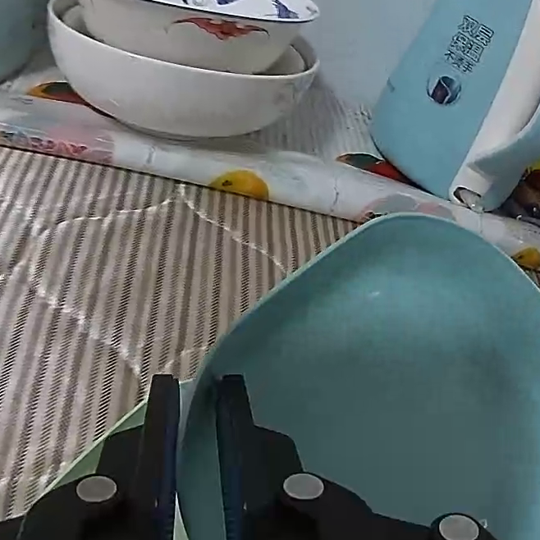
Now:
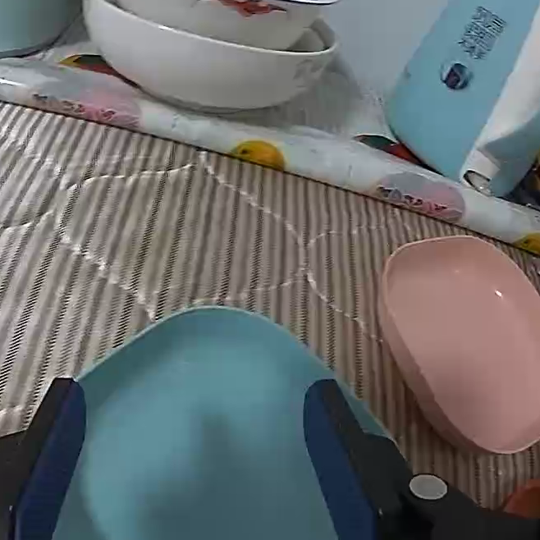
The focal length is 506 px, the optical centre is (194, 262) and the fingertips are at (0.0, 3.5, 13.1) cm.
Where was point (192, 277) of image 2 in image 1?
[177, 327]
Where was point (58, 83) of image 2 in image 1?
[25, 117]
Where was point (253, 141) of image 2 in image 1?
[235, 172]
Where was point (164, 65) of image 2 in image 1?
[136, 94]
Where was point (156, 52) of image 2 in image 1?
[127, 81]
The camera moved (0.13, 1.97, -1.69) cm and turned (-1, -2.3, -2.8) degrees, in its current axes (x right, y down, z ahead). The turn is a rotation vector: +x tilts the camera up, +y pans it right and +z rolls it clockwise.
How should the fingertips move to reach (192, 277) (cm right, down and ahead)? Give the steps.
Match in image 1: (177, 327)
Lens distortion: small
With the camera's turn undone = (177, 327) rotated by (1, 2.3, 2.8) degrees = (194, 318)
Disparity in y = 318 - 277 = 41 px
Pixels from centre = 318 - 262 = 56 px
Depth = (focal length * move down - pixels from centre * move ahead) / disparity = (506 * 1.97 - 56 * (-1.69)) / 41 = (996.82 - (-94.64)) / 41 = 1091.46 / 41 = 26.6 cm
Right of the camera = (x - centre x) * depth / focal length = (192 - 194) * 26.6 / 506 = -0.1 cm
Down from the camera = (y - centre y) * depth / focal length = (277 - 262) * 26.6 / 506 = 0.8 cm
Offset = (right, down, depth) - fingertips = (-0.1, 0.8, 26.6) - (0.0, 3.5, 13.1) = (-0.1, -2.7, 13.5) cm
Between the fingers? no
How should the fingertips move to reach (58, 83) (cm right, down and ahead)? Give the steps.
Match in image 1: (25, 117)
Lens distortion: too large to triangulate
Estimated depth ~ 31.9 cm
Right of the camera ~ -9.2 cm
Down from the camera ~ -12.2 cm
Offset = (right, down, depth) - fingertips = (-9.2, -12.2, 31.9) - (0.0, 3.5, 13.1) = (-9.2, -15.7, 18.8) cm
Between the fingers? no
